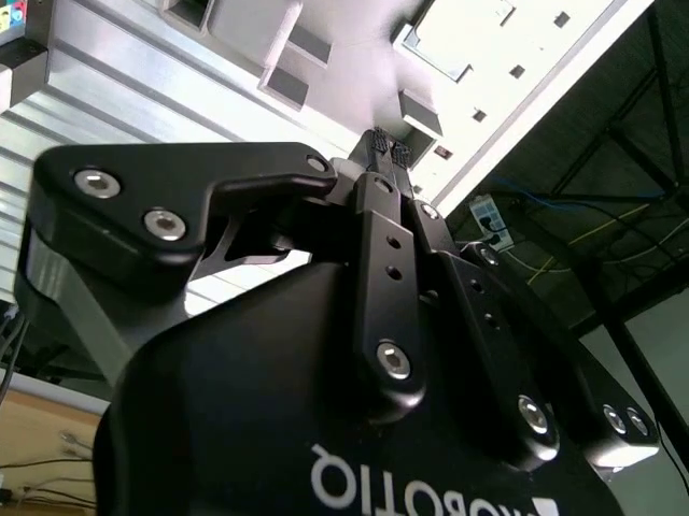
Seen from the camera, the spot at pixel (452, 223) lies at a depth of 138cm.
Depth comparison of the spot at pixel (73, 202) and the spot at pixel (650, 230): the farther is the spot at pixel (650, 230).
Along the camera's viewing axis, the spot at pixel (299, 19) is 29cm out.
